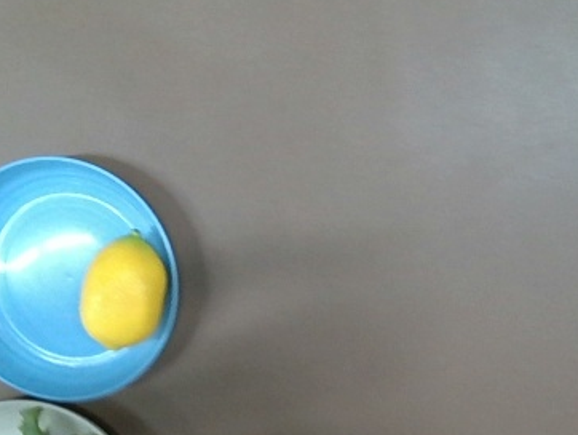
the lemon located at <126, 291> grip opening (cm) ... 8
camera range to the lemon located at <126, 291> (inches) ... 18
